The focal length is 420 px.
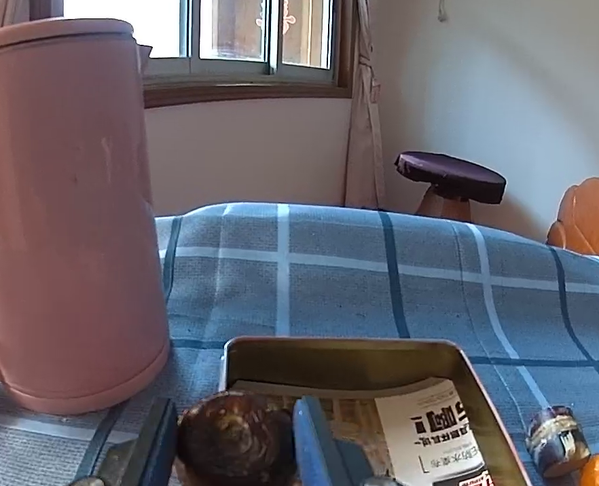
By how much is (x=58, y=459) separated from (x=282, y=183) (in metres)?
1.775

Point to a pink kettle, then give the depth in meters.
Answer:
(44, 220), 0.185 meters

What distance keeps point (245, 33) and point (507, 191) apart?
1.767m

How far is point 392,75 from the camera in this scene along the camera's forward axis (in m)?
2.466

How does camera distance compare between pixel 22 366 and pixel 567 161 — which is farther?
pixel 567 161

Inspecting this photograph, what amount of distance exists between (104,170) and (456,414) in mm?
256

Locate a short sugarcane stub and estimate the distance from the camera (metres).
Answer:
(555,440), 0.201 metres

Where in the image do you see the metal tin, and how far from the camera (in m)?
[343, 351], 0.246 m

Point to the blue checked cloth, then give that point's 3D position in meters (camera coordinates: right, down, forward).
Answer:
[384, 274], at (0.080, 0.028, 0.386)

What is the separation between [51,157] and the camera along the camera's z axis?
178 mm

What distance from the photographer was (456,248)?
408 millimetres

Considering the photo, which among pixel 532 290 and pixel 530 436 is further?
pixel 532 290

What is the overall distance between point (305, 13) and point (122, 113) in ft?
7.006

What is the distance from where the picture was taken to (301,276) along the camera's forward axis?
1.230 feet

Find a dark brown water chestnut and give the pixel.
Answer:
(236,463)

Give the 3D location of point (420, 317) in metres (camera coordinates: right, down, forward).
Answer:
(0.112, 0.065, 0.365)

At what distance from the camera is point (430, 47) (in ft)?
7.555

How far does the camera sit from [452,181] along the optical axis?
198.0 centimetres

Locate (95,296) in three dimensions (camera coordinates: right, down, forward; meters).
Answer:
(-0.115, 0.028, 0.214)

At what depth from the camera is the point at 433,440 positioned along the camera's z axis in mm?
226

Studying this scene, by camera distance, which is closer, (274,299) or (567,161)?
(274,299)

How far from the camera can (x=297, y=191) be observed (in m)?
2.056
